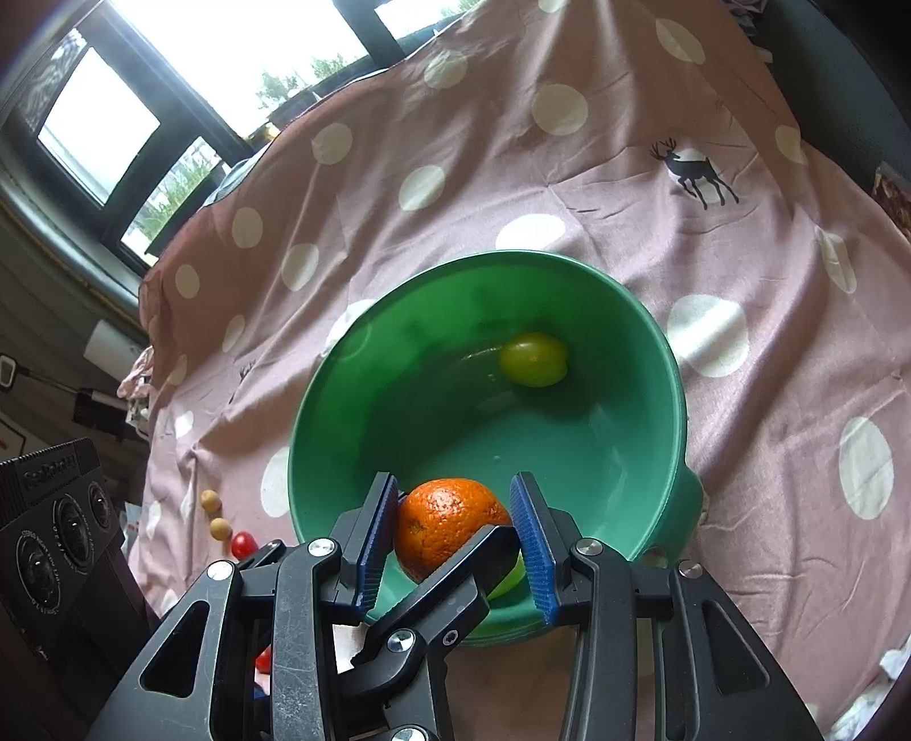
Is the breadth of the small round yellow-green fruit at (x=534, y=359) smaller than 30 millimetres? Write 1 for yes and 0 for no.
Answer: 0
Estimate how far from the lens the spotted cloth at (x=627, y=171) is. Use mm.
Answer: 275 millimetres
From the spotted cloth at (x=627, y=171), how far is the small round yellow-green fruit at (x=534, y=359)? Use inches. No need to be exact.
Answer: 10 inches
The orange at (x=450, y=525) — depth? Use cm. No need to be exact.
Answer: 10 centimetres
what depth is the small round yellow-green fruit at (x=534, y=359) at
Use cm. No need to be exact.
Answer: 21 centimetres
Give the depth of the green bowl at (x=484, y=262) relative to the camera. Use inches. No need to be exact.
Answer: 8 inches
